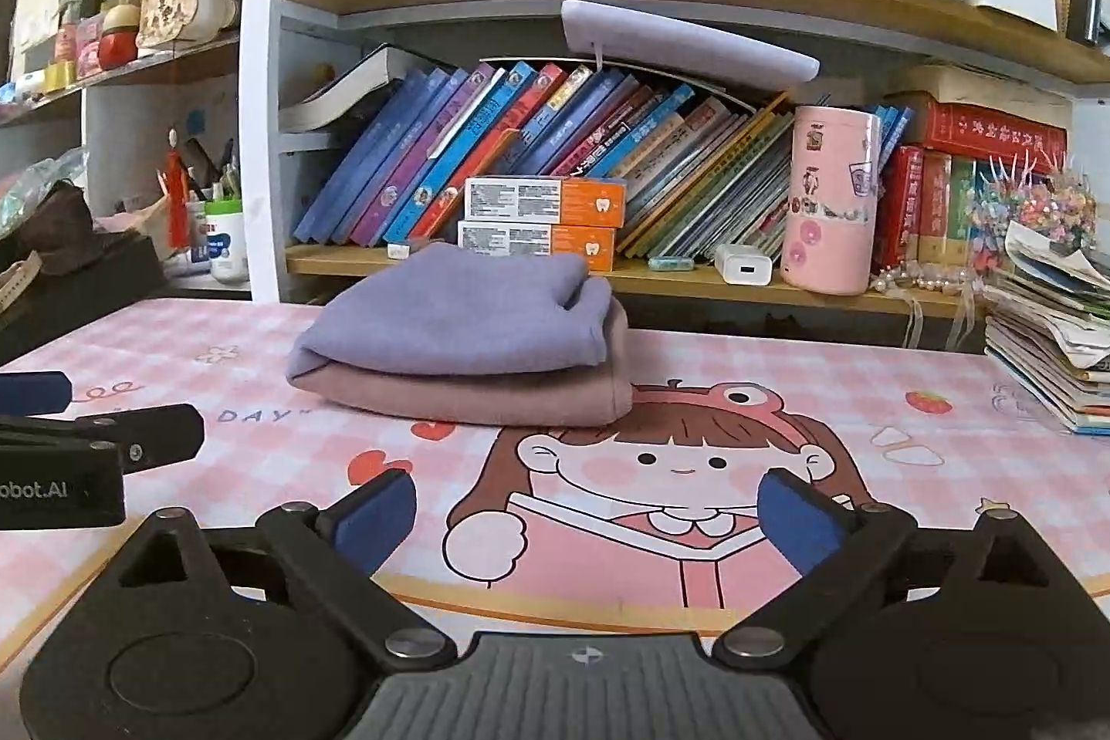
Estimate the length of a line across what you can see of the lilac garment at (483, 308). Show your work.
Physical size ≈ 17.6 cm
Edge pixels: (323, 311), (608, 306)
Apparent size = √((608 − 323)² + (311 − 306)²) = 285 px
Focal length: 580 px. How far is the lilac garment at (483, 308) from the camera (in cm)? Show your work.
Depth = focal length × physical size / apparent size = 580 × 17.6 / 285 = 35.8 cm
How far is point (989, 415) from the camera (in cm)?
33.7
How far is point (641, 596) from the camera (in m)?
0.198
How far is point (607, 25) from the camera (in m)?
0.406
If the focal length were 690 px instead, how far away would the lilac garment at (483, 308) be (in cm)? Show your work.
Depth = focal length × physical size / apparent size = 690 × 17.6 / 285 = 42.6 cm
